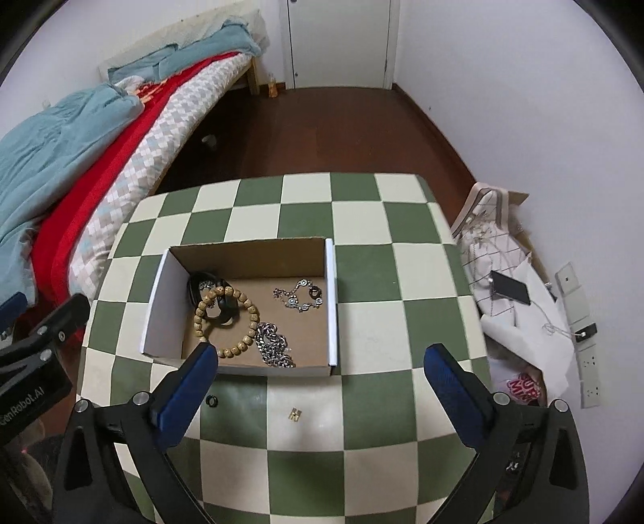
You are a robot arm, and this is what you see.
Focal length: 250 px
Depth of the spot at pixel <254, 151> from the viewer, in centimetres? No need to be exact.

Approximately 116 centimetres.

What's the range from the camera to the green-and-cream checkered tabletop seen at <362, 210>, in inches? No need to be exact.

13 inches or so.

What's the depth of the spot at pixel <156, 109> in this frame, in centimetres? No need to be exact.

The spot at pixel <156, 109> sits about 56 centimetres away.

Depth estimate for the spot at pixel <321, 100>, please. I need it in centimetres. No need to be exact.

Maybe 152 centimetres.

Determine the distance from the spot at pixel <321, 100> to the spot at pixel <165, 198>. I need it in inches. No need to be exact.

Looks like 65 inches.

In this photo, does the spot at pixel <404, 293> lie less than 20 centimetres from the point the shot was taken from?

nope

